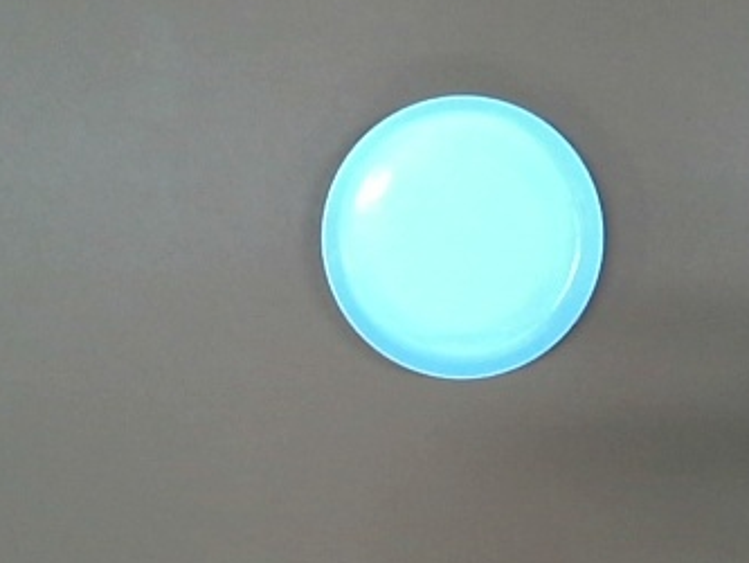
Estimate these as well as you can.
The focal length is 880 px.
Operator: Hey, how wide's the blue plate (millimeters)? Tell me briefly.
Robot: Roughly 187 mm.
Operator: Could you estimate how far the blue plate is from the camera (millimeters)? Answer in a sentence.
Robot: The blue plate sits about 588 mm away.
